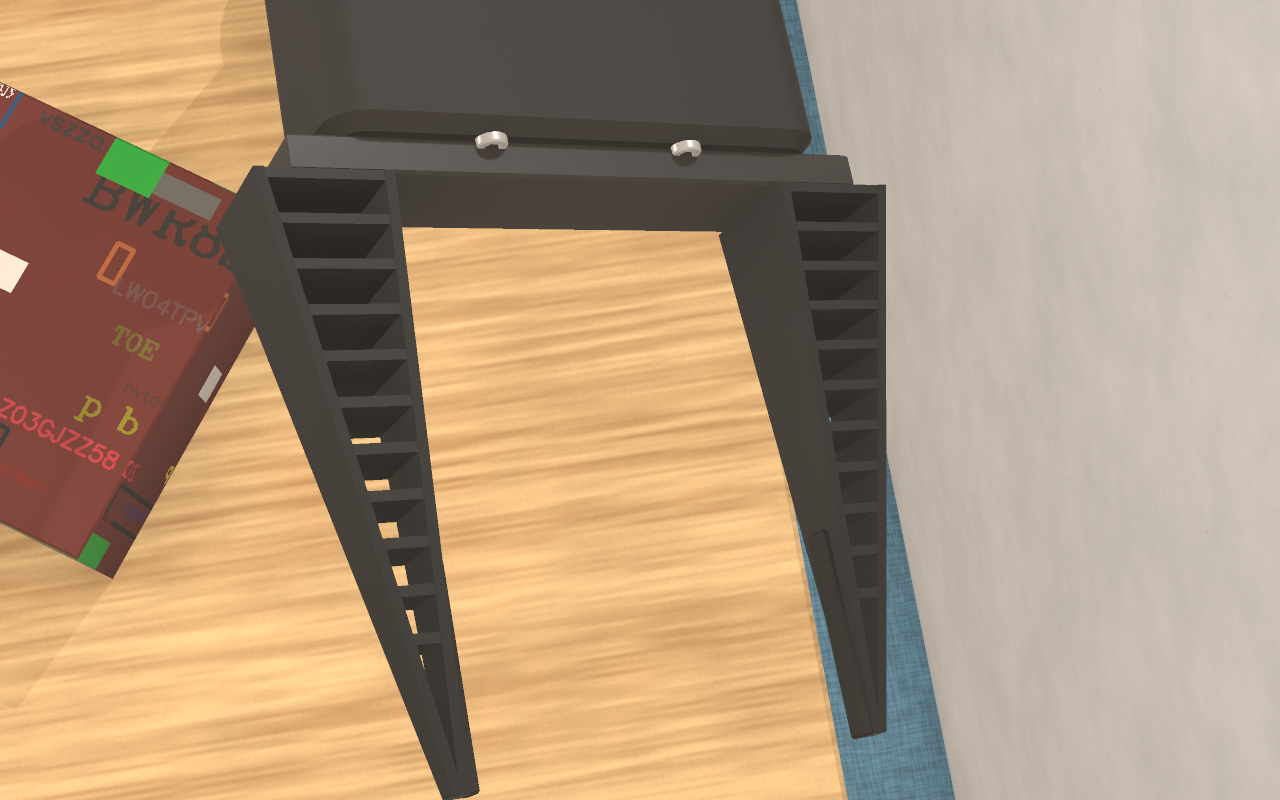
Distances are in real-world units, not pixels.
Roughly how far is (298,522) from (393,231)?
363 millimetres

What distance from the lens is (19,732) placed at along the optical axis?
1.920ft

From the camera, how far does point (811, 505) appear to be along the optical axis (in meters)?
0.29

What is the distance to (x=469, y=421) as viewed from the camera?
2.015 feet

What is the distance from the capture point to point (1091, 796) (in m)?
0.88

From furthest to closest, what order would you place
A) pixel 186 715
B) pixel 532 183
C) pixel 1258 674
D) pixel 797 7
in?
1. pixel 797 7
2. pixel 1258 674
3. pixel 186 715
4. pixel 532 183

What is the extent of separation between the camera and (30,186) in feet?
1.93

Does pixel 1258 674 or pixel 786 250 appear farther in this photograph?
pixel 1258 674

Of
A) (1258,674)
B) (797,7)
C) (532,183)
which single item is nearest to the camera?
(532,183)

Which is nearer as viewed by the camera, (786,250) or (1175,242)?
(786,250)

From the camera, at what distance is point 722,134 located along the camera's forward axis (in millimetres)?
287

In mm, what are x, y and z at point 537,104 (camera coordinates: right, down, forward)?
(-16, -45, 271)

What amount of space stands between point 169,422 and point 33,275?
6.5 cm

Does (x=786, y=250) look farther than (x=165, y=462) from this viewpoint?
No

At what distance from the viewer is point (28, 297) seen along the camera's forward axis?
57.7 cm

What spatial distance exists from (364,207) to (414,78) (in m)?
0.02

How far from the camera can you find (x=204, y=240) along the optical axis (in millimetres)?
583

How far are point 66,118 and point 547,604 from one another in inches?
9.02

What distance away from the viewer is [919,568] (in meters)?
1.22

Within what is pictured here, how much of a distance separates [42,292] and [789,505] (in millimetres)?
258

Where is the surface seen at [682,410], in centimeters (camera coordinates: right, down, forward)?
(1.5, 0.4, 61.7)

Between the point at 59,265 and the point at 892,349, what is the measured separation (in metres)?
0.71

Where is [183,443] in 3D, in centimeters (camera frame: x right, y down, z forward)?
(-15.5, 1.5, 60.4)
